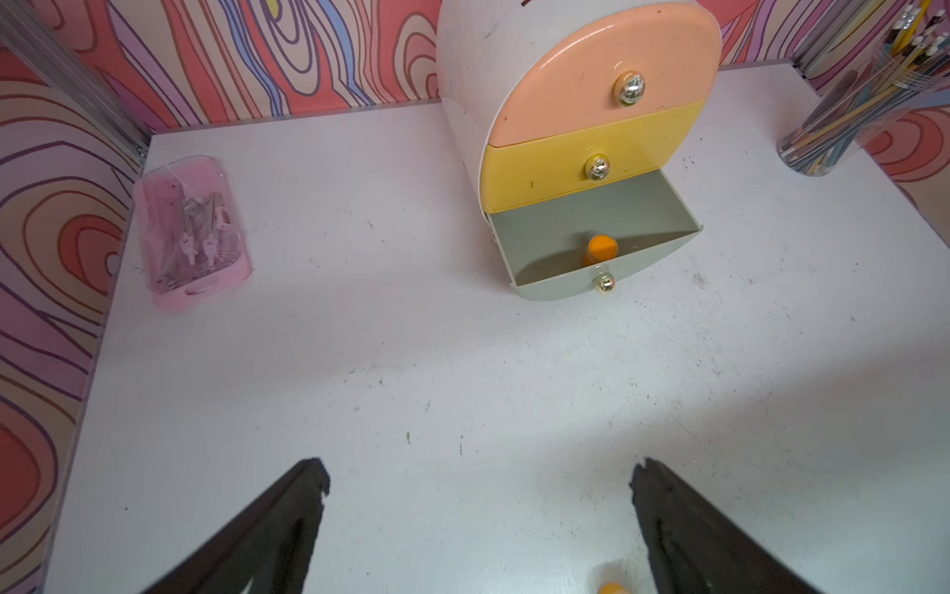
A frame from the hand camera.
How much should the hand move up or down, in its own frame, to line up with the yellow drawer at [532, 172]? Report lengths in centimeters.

Shift 4.1 centimeters up.

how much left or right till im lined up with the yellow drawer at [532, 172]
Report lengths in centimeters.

For the yellow drawer at [532, 172]: 5.1 centimeters right.

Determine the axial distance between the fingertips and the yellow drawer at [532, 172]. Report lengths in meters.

Around 0.255 meters to go.

